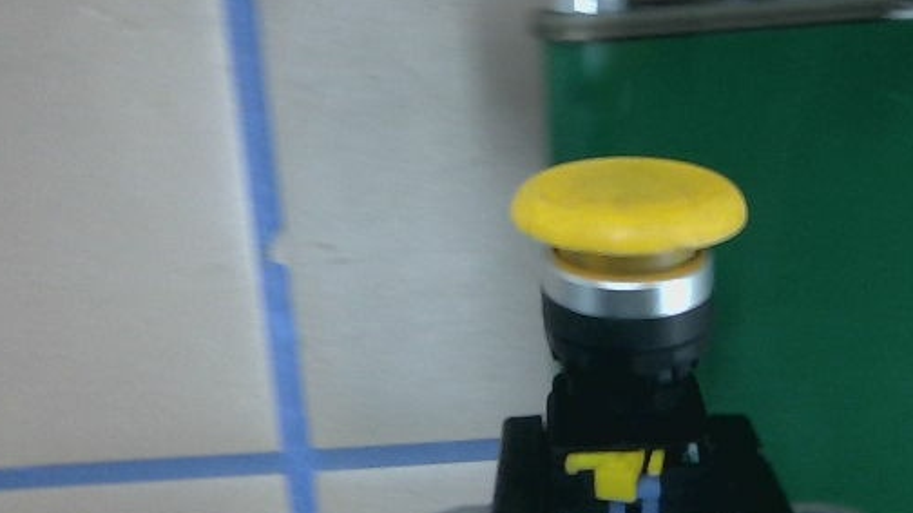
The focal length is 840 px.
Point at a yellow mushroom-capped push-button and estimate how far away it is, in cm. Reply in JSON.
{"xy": [604, 207], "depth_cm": 14.3}
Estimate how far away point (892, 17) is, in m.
0.19
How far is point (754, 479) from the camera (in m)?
0.13
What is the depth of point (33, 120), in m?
0.26
